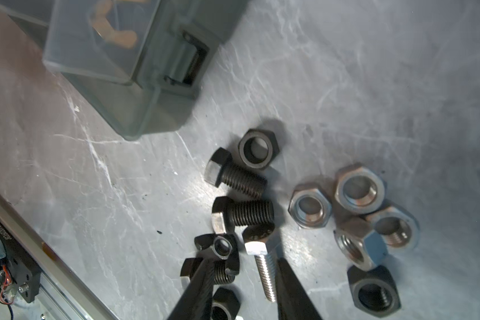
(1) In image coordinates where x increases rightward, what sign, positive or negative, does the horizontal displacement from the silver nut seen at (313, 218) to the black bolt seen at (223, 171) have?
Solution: negative
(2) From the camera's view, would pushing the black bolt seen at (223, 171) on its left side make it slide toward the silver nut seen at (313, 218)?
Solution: yes
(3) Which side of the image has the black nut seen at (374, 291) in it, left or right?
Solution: right
